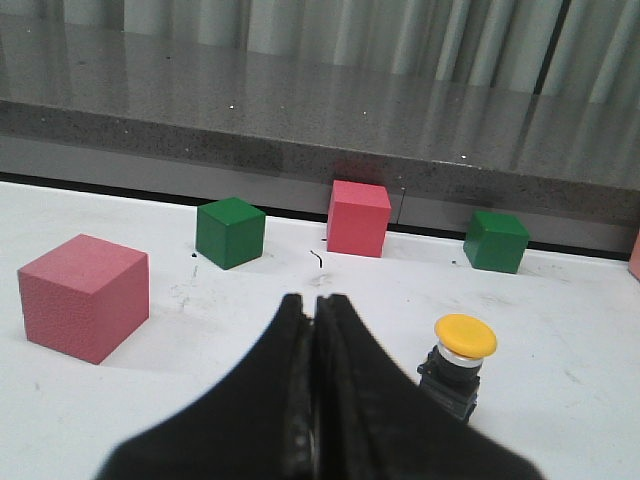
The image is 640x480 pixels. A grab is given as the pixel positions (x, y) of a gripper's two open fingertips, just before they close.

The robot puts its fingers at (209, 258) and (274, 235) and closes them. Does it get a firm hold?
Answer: Yes

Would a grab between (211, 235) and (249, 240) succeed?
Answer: No

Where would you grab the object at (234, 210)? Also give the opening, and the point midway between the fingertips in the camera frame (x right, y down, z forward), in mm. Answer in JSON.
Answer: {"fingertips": [[190, 231], [270, 244]], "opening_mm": 80, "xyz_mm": [-89, 20, 485]}

